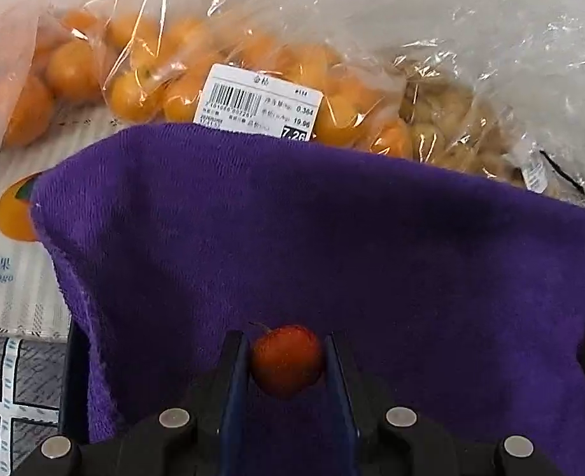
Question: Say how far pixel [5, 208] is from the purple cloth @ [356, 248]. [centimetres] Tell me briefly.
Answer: Approximately 16.4 cm.

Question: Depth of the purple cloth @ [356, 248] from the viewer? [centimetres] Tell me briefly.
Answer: About 17.2 cm.

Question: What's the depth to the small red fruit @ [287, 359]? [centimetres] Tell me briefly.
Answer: 11.0 cm.

